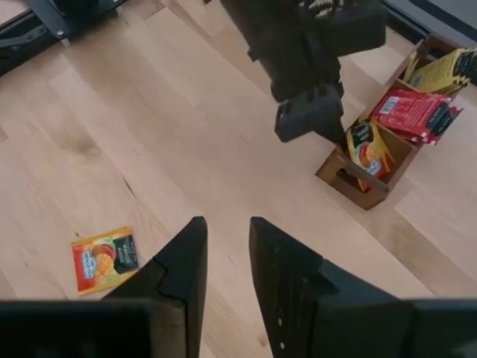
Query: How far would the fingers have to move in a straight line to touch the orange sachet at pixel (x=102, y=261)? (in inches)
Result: 12.8
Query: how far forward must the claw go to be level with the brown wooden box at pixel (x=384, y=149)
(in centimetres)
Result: 29.7
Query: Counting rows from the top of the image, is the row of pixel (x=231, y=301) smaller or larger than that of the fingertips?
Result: Larger.
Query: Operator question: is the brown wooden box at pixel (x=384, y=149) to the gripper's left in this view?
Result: No.
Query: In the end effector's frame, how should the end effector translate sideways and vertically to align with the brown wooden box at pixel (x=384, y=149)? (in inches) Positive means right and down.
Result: 8.5, 2.1
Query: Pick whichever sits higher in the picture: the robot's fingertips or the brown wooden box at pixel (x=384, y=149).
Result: The brown wooden box at pixel (x=384, y=149).
